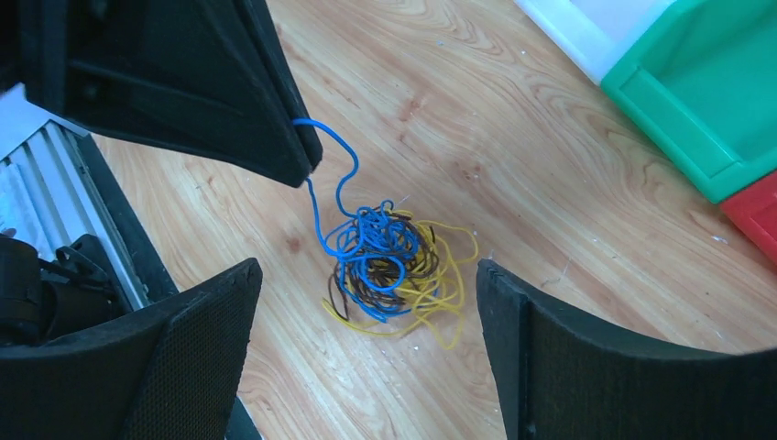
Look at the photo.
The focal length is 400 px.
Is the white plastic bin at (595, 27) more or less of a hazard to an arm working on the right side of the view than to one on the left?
More.

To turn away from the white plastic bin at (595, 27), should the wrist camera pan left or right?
Left.

